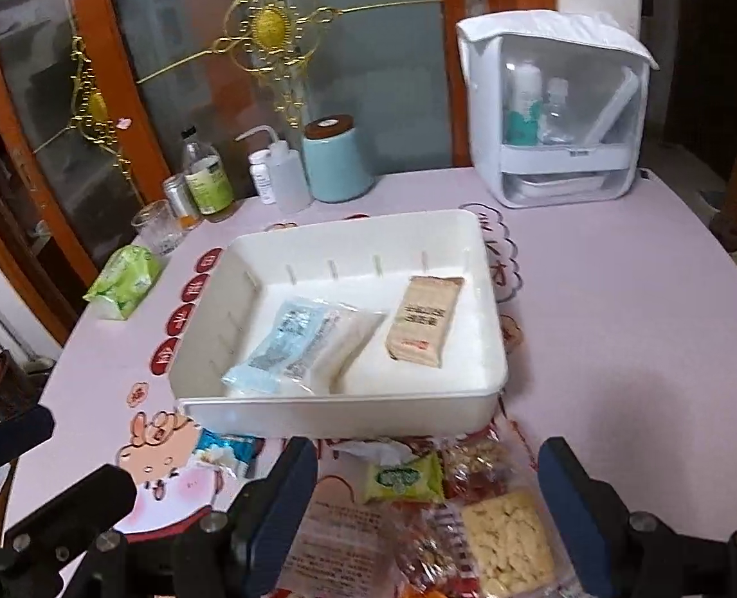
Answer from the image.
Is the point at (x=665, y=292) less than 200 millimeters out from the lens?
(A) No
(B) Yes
A
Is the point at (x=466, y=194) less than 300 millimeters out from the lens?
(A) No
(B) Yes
A
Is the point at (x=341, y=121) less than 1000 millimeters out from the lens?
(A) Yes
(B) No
A
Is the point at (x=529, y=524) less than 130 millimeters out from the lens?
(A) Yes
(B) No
B
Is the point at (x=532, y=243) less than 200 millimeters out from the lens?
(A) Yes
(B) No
B
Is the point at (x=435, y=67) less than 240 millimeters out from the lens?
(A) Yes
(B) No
B
